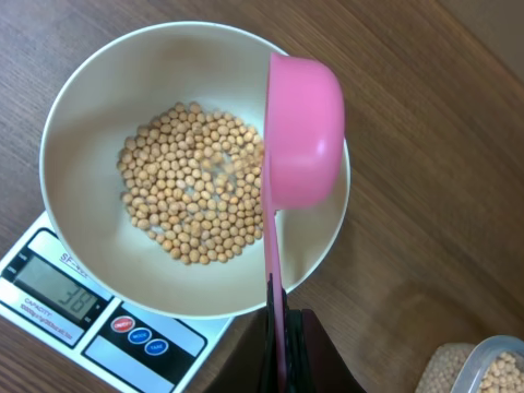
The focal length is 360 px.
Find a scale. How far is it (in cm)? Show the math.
Pixel: (144, 349)
Endpoints: (4, 256), (199, 367)
Apparent size = sqrt((199 - 4)^2 + (367 - 256)^2) = 224 px
Physical size: about 15.2 cm
Distance = focal length * physical size / apparent size = 360 * 15.2 / 224 = 24.4 cm
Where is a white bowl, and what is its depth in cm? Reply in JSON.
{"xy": [186, 61], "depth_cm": 22.8}
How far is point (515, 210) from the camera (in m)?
0.385
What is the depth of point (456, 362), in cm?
28.9
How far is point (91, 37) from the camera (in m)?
0.286
